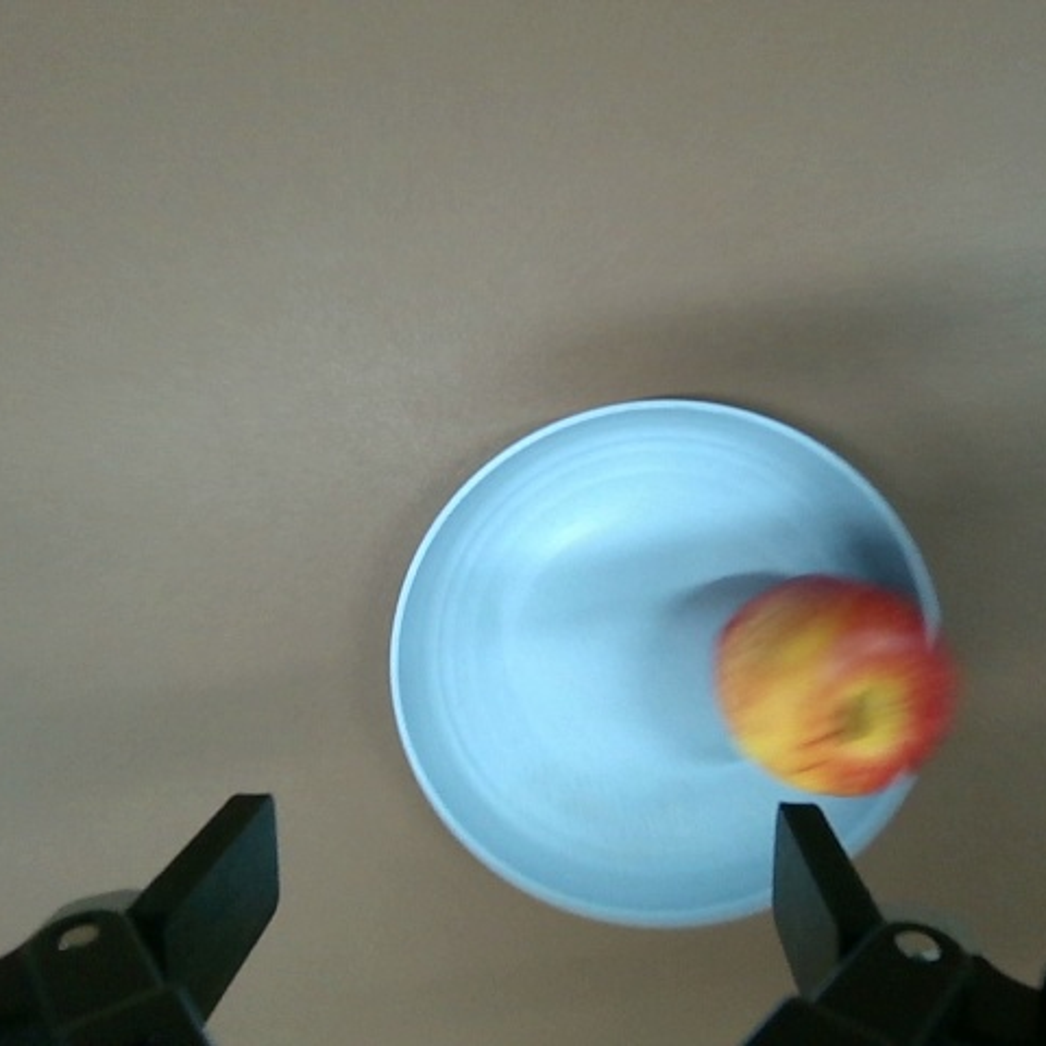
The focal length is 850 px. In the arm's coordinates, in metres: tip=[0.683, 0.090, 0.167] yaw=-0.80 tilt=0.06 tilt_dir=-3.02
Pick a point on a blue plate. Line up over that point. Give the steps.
Blue plate: at (576, 582)
Where the gripper would land: (569, 635)
Gap right in the image ≈ 0.003 m
Gap up in the image ≈ 0.021 m
Image right, in the arm's axes = (cos(yaw), sin(yaw)) = (cos(-0.80), sin(-0.80)) = (0.697, -0.717)
Image up, in the arm's axes = (-sin(yaw), cos(yaw)) = (0.717, 0.697)
Move = gap right × image right + gap up × image up = 0.003 × (0.697, -0.717) + 0.021 × (0.717, 0.697) = (0.017, 0.012) m
New position = tip + move = (0.683, 0.090) + (0.017, 0.012) = (0.700, 0.102) m
Length of the move = √(0.017² + 0.012²) = 0.021 m
Lined up already (within 0.02 m)? 0.021 ≥ 0.02, so no
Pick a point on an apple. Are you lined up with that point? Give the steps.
Apple: at (831, 674)
Where the gripper would land: (569, 635)
Gap right in the image ≈ 0.085 m
Gap up in the image ≈ 0.003 m
Image right, in the arm's axes = (cos(yaw), sin(yaw)) = (cos(-0.80), sin(-0.80)) = (0.697, -0.717)
Image up, in the arm's axes = (-sin(yaw), cos(yaw)) = (0.717, 0.697)
Move = gap right × image right + gap up × image up = 0.085 × (0.697, -0.717) + 0.003 × (0.717, 0.697) = (0.061, -0.059) m
New position = tip + move = (0.683, 0.090) + (0.061, -0.059) = (0.744, 0.031) m
Length of the move = √(0.061² + (-0.059)²) = 0.085 m
Lined up (within 0.02 m)? 0.085 ≥ 0.02, so no
